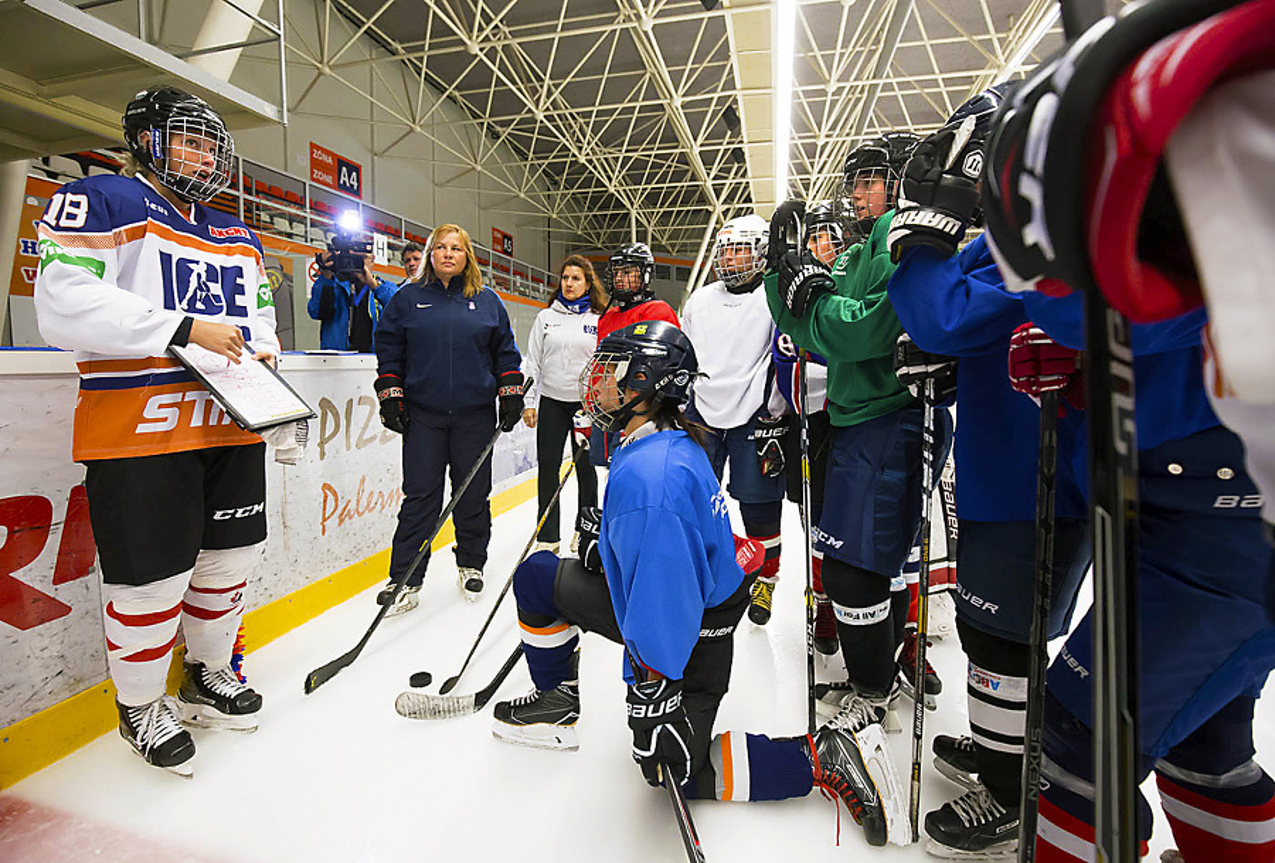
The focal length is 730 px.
> 1.2 meters wide hole, the player leaning on boards at column 160, row 415 pass or not
yes
> Could a parallel gripper set to 0.07 meters close around the black ice skate at column 847, row 780?
no
> Estimate, in the real 3D scene, the distance from the player leaning on boards at column 160, row 415 to the hockey stick at column 921, row 602. In meters, please. Answer in a sentence.
As the crow flies, the player leaning on boards at column 160, row 415 to the hockey stick at column 921, row 602 is 1.87 meters.
> Which of the two, the hockey stick at column 921, row 602 or the hockey glove at column 938, row 192, is further from the camera? Answer in a sentence.
Measured from the camera, the farther of the hockey stick at column 921, row 602 and the hockey glove at column 938, row 192 is the hockey stick.
> how far is it the black ice skate at column 847, row 780 to the hockey glove at column 938, row 192
In meters, please. Answer in a sentence.
Going straight from the black ice skate at column 847, row 780 to the hockey glove at column 938, row 192 covers 1.26 meters.
